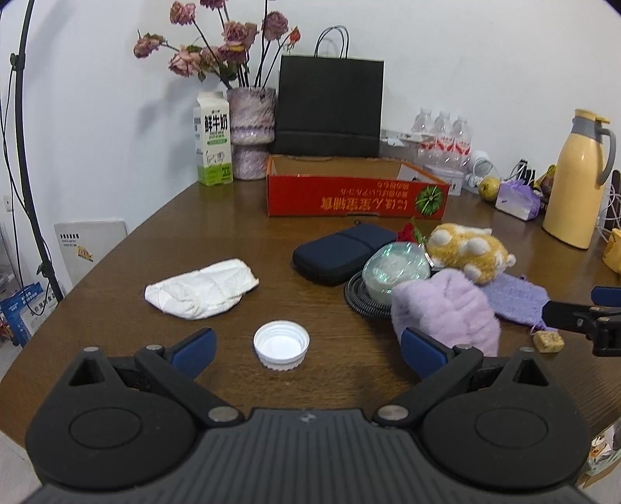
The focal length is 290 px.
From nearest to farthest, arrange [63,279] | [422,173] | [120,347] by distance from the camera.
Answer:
[120,347] < [422,173] < [63,279]

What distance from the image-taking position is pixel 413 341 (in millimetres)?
125

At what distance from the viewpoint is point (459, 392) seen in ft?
0.241

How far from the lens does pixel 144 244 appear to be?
0.382 metres

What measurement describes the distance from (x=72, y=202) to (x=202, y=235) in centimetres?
90.0

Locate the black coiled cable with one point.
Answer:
[359,297]

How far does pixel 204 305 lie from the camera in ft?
0.831

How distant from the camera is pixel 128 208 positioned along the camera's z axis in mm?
866

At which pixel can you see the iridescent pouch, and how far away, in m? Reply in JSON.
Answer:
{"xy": [396, 271], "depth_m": 0.244}

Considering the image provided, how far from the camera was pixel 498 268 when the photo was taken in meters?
0.263

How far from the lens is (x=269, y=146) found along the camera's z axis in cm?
69.9

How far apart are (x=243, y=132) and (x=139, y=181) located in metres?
0.442

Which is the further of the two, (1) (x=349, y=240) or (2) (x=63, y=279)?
(2) (x=63, y=279)

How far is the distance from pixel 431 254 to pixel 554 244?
40.6 cm

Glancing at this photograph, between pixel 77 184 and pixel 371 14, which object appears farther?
pixel 77 184

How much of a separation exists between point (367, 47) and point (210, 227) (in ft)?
2.176

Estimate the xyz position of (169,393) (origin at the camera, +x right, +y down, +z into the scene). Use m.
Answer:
(-0.039, 0.037, 0.067)

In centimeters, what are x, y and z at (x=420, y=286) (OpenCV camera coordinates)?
(7.8, 1.9, 19.2)

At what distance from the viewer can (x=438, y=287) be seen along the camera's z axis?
0.190m
